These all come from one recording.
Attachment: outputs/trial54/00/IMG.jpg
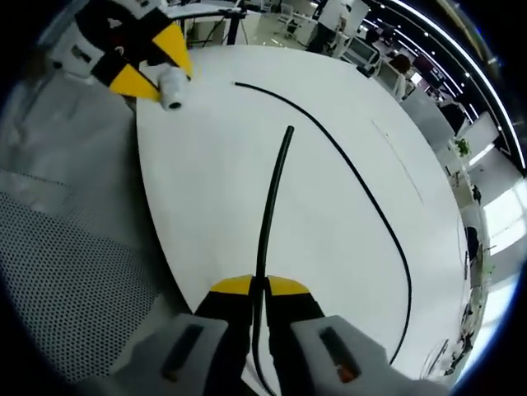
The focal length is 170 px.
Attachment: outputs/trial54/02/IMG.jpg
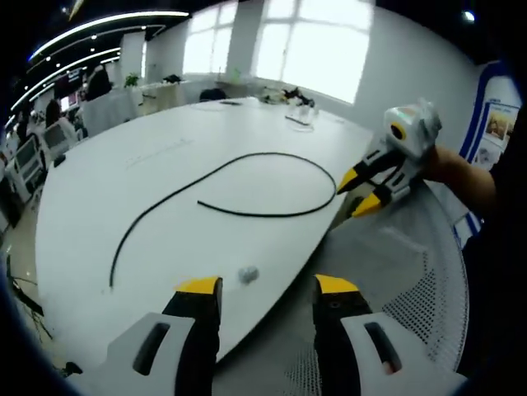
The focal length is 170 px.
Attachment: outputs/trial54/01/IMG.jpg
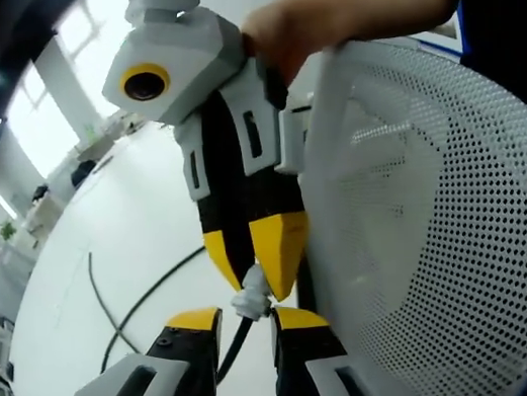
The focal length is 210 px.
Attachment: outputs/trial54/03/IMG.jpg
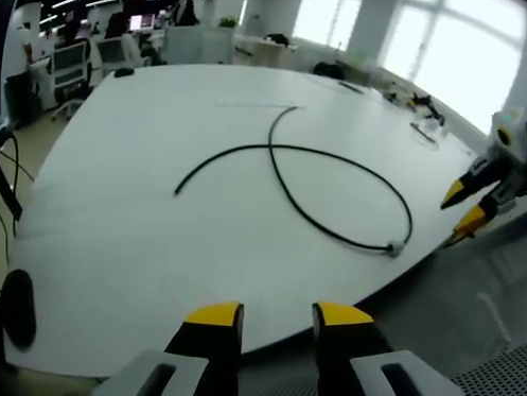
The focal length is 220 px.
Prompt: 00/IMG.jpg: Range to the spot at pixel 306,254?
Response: 20.8 centimeters

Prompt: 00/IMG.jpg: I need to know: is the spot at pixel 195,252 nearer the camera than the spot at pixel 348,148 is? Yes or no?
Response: Yes

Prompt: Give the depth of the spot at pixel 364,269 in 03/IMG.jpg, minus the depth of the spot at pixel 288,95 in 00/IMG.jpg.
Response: -5.1 centimeters

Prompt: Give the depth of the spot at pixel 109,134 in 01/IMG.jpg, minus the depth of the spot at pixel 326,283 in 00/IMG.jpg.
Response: 153.1 centimeters

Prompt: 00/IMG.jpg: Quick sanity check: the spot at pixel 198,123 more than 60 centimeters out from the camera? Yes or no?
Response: No

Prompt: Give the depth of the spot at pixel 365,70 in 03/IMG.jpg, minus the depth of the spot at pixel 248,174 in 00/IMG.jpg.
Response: 176.6 centimeters

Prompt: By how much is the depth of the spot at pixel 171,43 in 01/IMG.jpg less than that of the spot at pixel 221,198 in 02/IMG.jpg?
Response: 33.7 centimeters

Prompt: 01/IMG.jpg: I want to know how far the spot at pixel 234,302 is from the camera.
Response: 10.8 centimeters

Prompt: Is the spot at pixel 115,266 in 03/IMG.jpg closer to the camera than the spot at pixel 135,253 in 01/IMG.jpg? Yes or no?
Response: Yes

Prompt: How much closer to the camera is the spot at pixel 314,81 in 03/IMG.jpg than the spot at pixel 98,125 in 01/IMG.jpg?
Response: 82.7 centimeters

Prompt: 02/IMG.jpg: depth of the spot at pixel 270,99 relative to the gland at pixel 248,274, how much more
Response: 105.2 centimeters

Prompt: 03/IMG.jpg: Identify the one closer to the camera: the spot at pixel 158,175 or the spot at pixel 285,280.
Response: The spot at pixel 285,280

